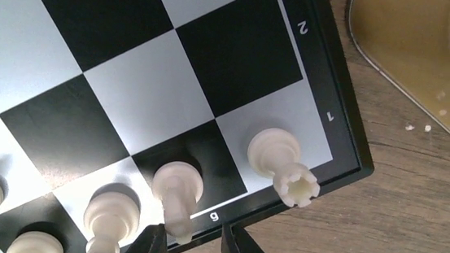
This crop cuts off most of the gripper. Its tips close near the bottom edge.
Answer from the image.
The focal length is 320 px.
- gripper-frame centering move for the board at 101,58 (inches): 1.1 left and 1.9 up
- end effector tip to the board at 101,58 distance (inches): 2.5
